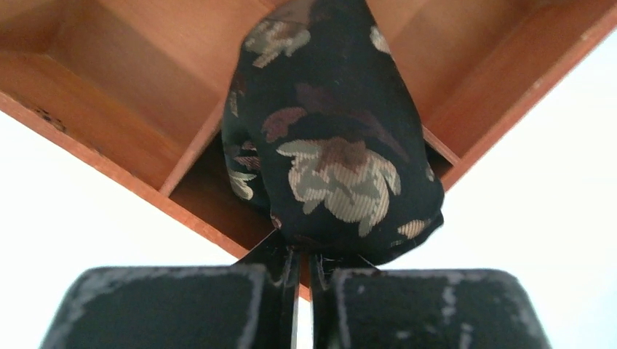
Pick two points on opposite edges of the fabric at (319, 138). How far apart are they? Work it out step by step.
Real size ~ 6.9 cm
Edges: (228, 169), (414, 106)
Size in the image = sqrt((414 - 228)**2 + (169 - 106)**2) = 196 px
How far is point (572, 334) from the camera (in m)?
0.218
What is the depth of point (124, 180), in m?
0.124
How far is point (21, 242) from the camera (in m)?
0.186
